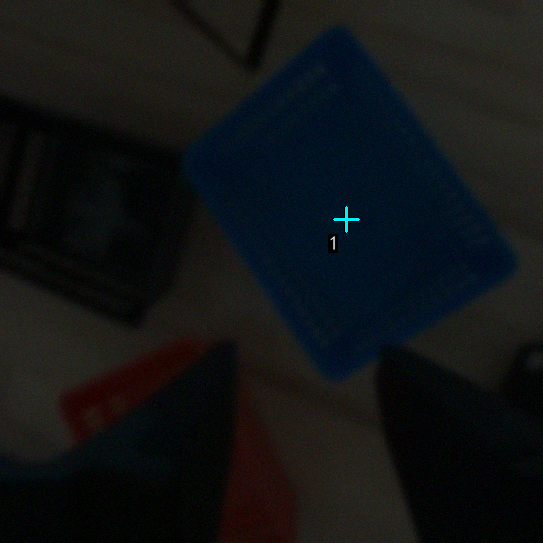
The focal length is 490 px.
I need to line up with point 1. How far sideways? The lateral offset of point 1 from the gripper fingertips is 3.9 cm to the right.
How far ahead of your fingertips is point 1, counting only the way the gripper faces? The along-axis distance from the fingertips to point 1 works out to 21.2 cm.
